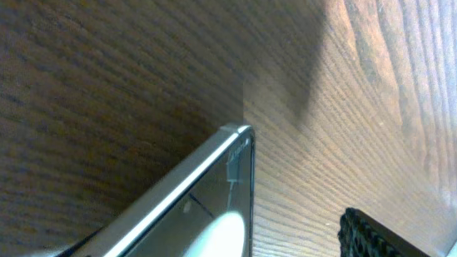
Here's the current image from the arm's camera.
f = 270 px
gap fingertips the phone near 179,236 (centimeters) = 2.2
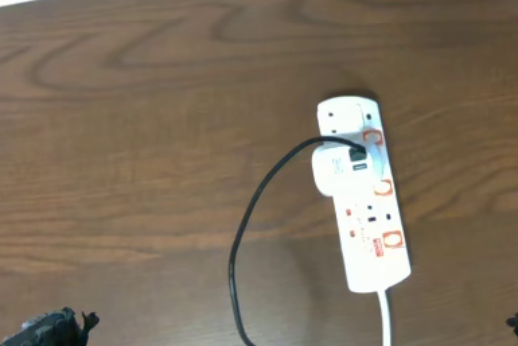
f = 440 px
gap fingertips the white adapter near 353,174 (centimeters) = 34.1
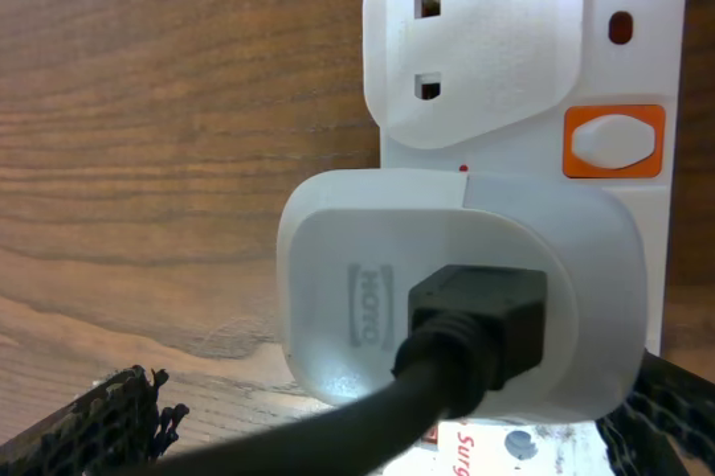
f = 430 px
gap fingertips the white adapter near 379,225 (centimeters) = 4.1
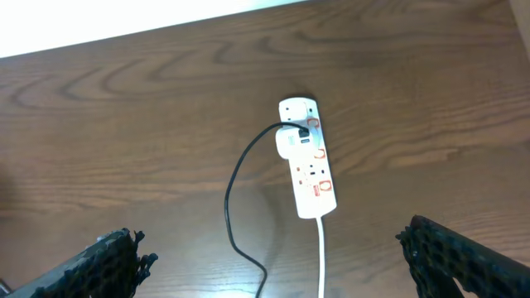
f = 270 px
gap fingertips the white adapter near 301,145 (centimeters) = 34.1
